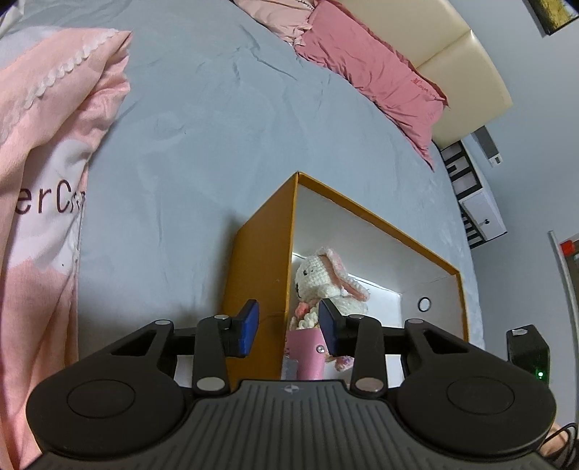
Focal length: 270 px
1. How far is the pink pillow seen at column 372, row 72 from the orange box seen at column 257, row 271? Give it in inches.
35 inches
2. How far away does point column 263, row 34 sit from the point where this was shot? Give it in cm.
56 centimeters
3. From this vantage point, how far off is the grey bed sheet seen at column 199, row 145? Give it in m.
0.31 meters
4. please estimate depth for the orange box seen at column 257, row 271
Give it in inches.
8 inches
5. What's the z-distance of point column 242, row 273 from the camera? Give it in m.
0.24 meters
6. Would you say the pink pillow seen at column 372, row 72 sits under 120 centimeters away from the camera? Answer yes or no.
yes
